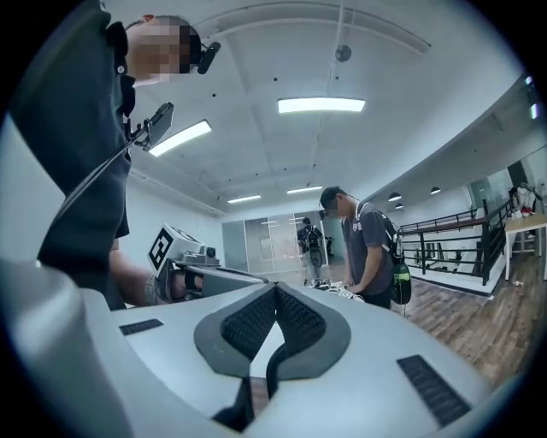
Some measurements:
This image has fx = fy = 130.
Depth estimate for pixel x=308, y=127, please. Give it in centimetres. ~254.6 centimetres
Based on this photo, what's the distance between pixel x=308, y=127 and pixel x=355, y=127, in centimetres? ~116.5 centimetres
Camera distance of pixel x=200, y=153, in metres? ~2.937 metres
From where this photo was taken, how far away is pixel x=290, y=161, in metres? ~3.822 metres
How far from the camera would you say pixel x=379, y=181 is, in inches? ~105.7 inches
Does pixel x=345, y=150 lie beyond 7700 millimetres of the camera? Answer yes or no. No
